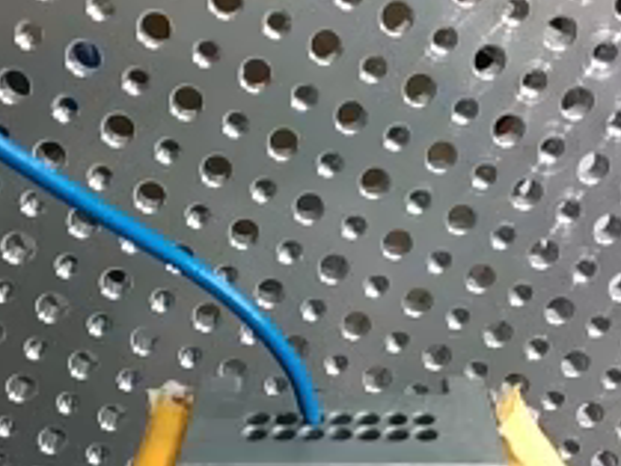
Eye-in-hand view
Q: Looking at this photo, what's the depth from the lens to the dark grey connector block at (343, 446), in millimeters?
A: 111 millimeters.
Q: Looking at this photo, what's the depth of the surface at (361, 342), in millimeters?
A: 272 millimeters.
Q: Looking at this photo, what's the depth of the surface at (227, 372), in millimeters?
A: 275 millimeters.
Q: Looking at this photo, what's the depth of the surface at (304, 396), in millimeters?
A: 117 millimeters.
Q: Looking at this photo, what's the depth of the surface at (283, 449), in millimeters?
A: 111 millimeters.
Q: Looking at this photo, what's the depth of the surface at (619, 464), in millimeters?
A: 295 millimeters.
